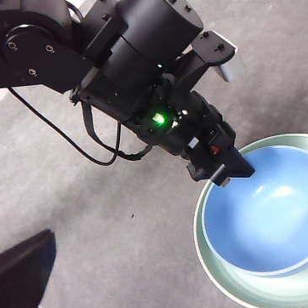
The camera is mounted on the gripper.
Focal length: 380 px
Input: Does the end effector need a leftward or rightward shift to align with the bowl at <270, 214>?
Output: Right.
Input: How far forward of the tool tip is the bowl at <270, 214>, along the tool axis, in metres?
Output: ~0.253 metres.
